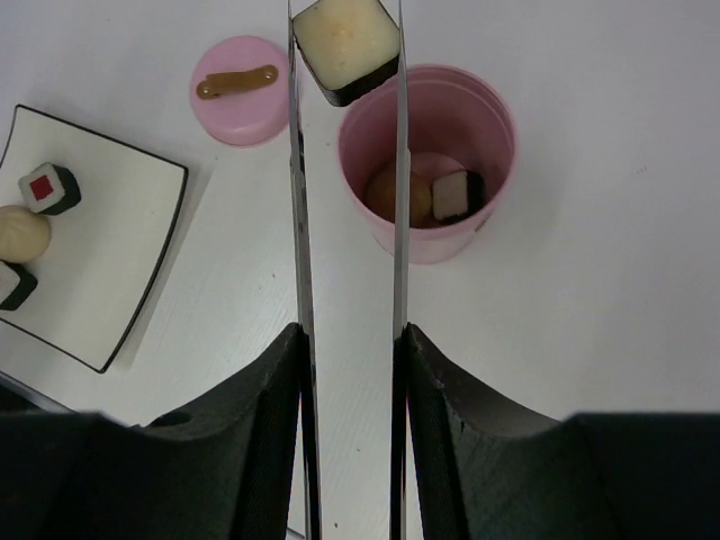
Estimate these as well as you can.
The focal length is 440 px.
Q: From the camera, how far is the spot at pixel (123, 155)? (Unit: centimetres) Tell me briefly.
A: Looking through the camera, the spot at pixel (123, 155) is about 44.4 cm away.
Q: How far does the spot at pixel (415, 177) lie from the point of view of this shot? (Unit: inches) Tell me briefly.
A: The spot at pixel (415, 177) is at a depth of 15.0 in.
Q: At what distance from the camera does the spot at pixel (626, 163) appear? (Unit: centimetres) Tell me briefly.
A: From the lens, the spot at pixel (626, 163) is about 38.7 cm away.
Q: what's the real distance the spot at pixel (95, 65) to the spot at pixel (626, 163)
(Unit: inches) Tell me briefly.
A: Between the spot at pixel (95, 65) and the spot at pixel (626, 163), the distance is 21.4 in.
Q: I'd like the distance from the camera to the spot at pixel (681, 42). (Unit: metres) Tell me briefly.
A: The distance from the camera to the spot at pixel (681, 42) is 0.390 m.
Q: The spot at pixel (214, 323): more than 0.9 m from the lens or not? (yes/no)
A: No.
